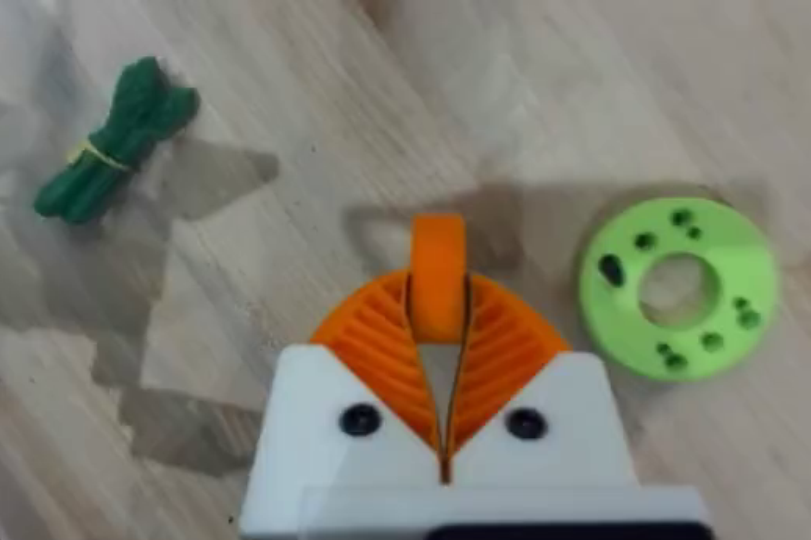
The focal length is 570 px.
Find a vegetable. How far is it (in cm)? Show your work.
Pixel: (116, 136)
Edges: (59, 216), (169, 79)
Size in the image = √((169 - 59)² + (216 - 79)²) = 176 px
Real size ≈ 9.1 cm
Depth = focal length · real size / size in the image = 570 · 9.1 / 176 = 29.5 cm
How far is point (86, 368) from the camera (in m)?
0.325
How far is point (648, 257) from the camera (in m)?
0.266
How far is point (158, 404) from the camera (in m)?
0.322
